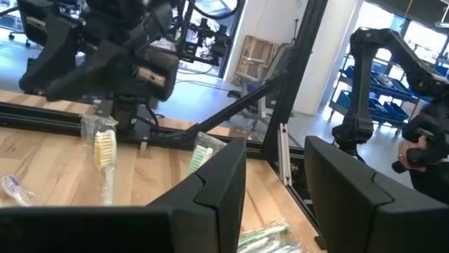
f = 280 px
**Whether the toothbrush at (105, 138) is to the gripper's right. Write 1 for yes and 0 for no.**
0

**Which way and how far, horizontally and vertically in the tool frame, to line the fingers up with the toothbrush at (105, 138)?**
left: 5.3 inches, down: 2.3 inches

